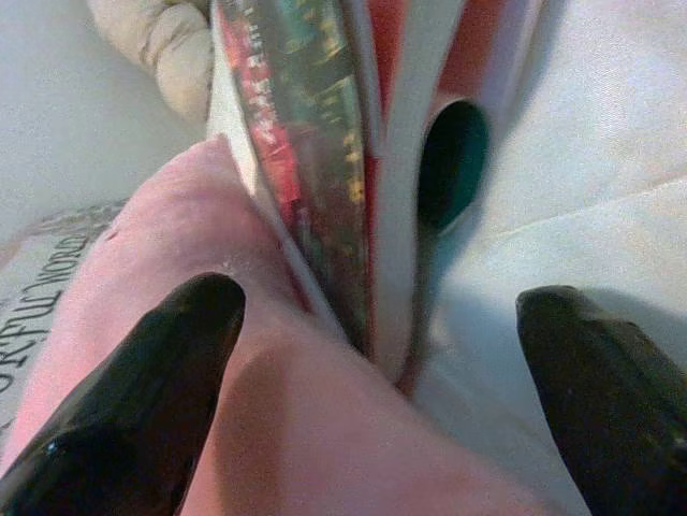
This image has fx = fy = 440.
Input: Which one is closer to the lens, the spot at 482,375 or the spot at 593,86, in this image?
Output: spot at 593,86
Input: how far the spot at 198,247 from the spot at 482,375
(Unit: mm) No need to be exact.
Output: 126
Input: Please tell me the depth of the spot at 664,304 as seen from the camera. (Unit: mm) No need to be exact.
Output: 79
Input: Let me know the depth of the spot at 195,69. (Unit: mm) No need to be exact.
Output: 846
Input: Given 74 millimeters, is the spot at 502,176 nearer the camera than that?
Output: no
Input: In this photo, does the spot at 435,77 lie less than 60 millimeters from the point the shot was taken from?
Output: no
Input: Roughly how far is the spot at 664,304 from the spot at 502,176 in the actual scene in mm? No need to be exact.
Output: 45
